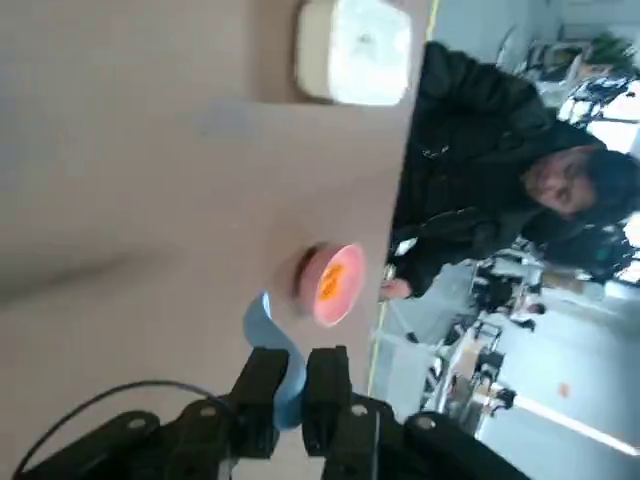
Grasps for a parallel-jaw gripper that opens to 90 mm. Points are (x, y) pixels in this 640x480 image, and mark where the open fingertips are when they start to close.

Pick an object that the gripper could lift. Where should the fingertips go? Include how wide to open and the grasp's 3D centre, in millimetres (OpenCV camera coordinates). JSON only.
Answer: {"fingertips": [[8, 452], [106, 380]], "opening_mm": 81, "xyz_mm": [-231, 149, 339]}

